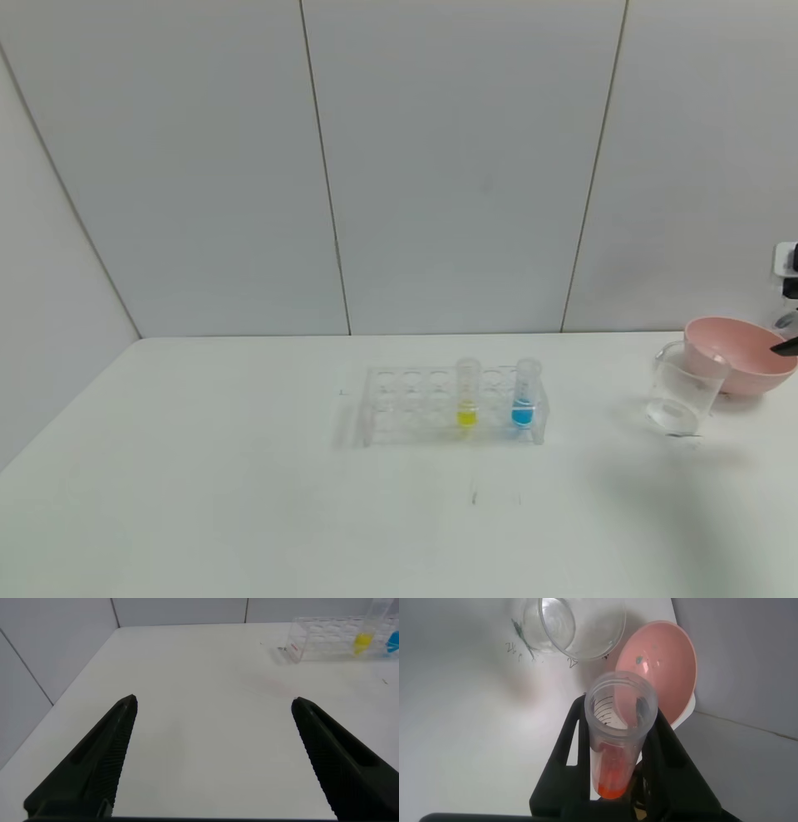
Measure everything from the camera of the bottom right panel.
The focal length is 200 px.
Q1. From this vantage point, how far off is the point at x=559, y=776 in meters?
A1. 0.076 meters.

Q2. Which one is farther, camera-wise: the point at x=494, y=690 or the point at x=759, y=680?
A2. The point at x=759, y=680.

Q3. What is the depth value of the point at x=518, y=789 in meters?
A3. 0.289 meters.

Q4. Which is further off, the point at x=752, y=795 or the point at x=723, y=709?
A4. The point at x=752, y=795.

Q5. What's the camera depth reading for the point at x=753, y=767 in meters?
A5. 0.420 meters.

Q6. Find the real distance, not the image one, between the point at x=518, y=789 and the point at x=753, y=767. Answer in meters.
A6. 0.460 meters.

